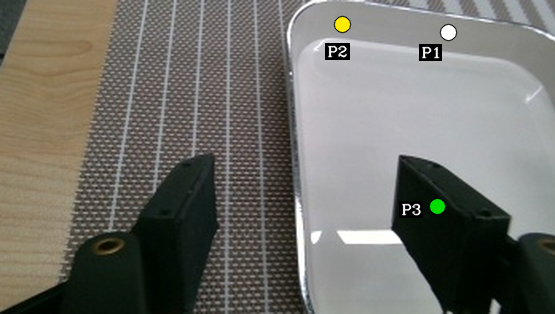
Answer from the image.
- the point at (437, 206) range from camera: 3 in.
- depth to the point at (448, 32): 7 in.
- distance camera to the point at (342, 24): 6 in.
